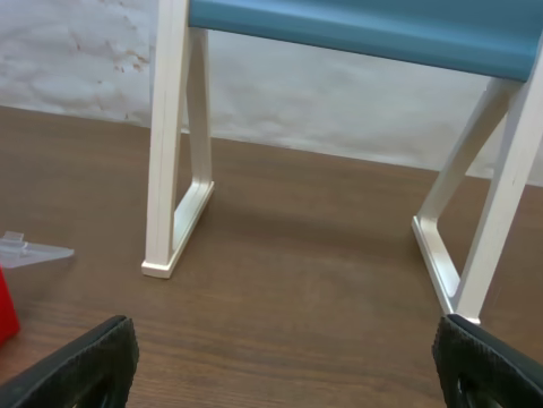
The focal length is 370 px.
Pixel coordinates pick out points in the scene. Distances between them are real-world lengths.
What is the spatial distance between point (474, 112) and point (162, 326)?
1.155ft

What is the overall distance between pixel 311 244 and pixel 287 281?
7.0 cm

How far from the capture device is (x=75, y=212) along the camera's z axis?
0.41 metres

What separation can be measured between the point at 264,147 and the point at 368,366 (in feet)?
1.35

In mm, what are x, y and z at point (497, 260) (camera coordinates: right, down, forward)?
(194, 48, 309)

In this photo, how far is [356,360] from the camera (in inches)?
11.51

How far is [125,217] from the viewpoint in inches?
16.41

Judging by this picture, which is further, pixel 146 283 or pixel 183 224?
pixel 183 224

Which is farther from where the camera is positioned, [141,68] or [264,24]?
[141,68]

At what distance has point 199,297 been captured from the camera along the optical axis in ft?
1.08

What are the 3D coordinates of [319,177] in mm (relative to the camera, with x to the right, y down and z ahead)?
(73, -40, 556)

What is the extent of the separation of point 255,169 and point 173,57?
0.906ft

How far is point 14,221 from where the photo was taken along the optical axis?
0.39 meters

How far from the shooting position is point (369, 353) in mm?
300

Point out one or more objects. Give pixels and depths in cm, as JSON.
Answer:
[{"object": "stand", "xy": [367, 28], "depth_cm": 27.1}]

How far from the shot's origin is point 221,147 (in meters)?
0.60

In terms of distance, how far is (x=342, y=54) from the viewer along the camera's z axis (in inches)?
22.19

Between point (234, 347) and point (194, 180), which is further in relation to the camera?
point (194, 180)
